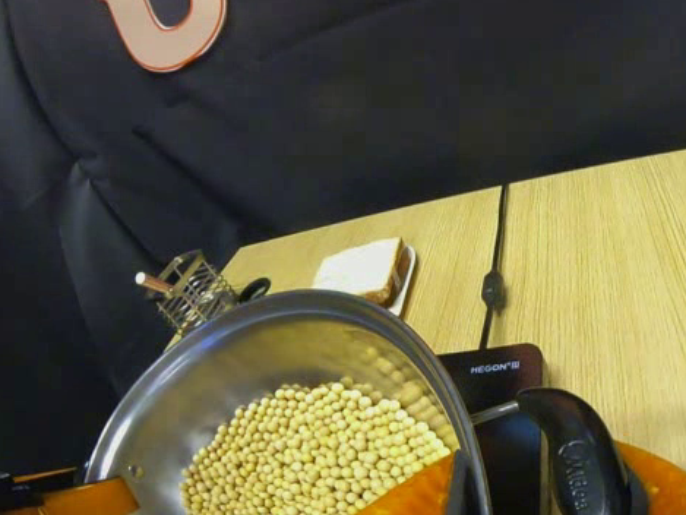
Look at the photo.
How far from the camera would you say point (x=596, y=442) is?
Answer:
10.8 centimetres
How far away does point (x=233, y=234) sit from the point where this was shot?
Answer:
92.9 centimetres
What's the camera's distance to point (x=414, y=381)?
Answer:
19.4 centimetres
